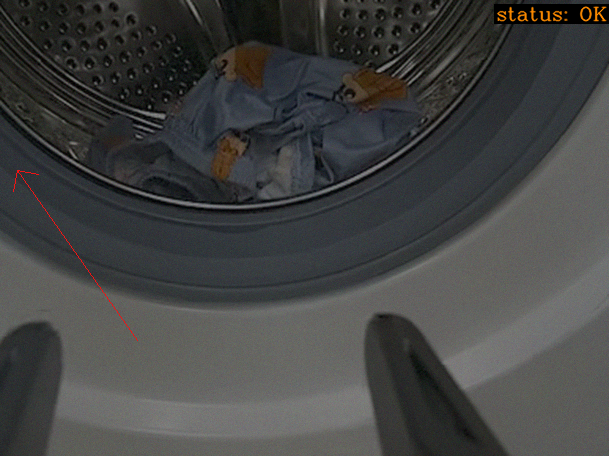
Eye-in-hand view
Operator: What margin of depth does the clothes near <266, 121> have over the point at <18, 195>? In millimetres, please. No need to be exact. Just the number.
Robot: 126
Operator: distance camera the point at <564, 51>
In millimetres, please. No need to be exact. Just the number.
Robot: 338
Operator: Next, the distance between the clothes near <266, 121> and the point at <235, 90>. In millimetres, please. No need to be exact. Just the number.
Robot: 28
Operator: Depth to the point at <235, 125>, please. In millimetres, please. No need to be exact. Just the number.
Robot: 473
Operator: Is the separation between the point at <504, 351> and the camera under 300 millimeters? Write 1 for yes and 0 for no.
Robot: 0
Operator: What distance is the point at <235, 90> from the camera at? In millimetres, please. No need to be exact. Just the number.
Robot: 479
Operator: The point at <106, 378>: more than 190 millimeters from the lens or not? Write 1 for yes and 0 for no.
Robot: 1
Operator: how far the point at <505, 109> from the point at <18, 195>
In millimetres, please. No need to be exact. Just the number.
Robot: 225
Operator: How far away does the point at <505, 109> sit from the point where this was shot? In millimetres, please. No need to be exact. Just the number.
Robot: 358
